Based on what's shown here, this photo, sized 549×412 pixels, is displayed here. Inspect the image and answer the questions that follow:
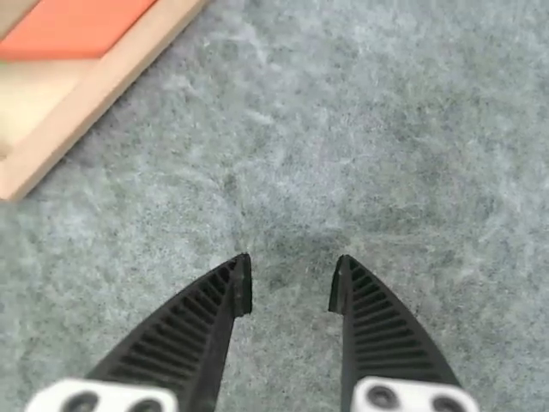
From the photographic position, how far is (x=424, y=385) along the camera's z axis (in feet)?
0.252

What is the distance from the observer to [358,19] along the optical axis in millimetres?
155

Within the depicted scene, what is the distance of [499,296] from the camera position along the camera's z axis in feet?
0.552

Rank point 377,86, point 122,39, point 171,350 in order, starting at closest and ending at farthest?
point 171,350 → point 122,39 → point 377,86

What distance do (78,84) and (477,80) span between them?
0.156 metres

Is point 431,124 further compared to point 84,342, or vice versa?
point 431,124

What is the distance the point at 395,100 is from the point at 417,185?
1.42 inches

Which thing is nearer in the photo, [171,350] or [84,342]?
[171,350]

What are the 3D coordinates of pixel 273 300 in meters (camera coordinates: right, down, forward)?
(-0.004, 0.037, 0.152)

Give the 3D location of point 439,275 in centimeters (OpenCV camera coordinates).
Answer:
(6.6, 2.9, 16.3)

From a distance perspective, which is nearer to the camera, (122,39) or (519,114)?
(122,39)

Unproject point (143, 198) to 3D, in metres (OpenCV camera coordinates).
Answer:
(-0.051, -0.003, 0.143)

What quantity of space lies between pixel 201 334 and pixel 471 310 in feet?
0.410

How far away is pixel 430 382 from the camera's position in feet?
0.259

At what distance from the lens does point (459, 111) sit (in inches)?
6.44

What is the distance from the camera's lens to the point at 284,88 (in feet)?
0.495

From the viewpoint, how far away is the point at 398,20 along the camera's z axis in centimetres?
15.8

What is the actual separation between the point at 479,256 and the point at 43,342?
0.175 m

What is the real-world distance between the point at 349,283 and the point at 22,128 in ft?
0.401

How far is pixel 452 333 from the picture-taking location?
0.542ft

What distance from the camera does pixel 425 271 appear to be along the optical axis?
0.162m

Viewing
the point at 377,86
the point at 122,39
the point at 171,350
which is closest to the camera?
the point at 171,350

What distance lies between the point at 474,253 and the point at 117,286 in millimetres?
145
